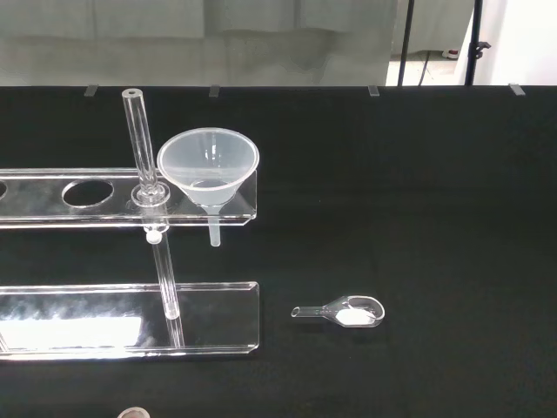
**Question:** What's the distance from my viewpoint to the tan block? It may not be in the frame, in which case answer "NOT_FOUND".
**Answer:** NOT_FOUND

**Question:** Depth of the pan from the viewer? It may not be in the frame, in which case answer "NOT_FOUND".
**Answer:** NOT_FOUND

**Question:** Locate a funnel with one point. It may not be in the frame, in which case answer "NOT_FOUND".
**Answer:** column 209, row 164

